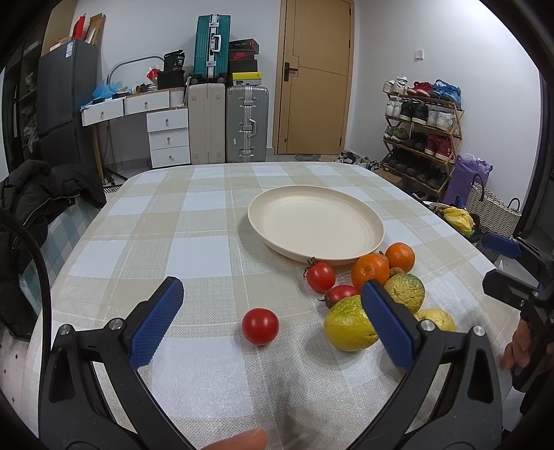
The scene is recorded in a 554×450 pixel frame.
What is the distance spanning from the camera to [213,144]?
1.927 metres

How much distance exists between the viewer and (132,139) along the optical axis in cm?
224.4

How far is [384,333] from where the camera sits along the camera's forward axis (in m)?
0.070

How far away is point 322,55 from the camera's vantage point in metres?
2.419

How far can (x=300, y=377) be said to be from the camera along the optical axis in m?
0.167

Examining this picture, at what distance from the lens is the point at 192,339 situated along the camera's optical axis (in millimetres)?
196

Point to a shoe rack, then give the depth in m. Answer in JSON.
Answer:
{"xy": [419, 138], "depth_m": 1.716}

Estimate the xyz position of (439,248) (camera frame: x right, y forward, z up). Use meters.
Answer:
(0.368, 0.357, -0.066)

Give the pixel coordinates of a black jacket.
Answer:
[35, 194]

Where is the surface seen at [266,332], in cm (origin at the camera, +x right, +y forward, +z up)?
(-0.5, 18.8, -11.2)

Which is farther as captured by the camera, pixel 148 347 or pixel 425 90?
pixel 425 90

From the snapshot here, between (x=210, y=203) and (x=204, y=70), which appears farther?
(x=204, y=70)

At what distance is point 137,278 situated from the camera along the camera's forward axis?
0.258 metres

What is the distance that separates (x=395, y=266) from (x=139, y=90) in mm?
2534

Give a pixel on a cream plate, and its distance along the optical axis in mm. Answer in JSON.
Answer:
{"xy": [316, 225], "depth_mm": 403}

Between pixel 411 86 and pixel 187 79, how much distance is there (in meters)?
2.528

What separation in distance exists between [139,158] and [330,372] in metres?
3.059

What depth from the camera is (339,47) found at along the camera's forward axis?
2.390m

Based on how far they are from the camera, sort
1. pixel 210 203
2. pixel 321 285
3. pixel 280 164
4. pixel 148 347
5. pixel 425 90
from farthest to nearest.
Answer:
pixel 425 90
pixel 280 164
pixel 210 203
pixel 321 285
pixel 148 347

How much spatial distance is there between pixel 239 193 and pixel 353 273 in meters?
0.344
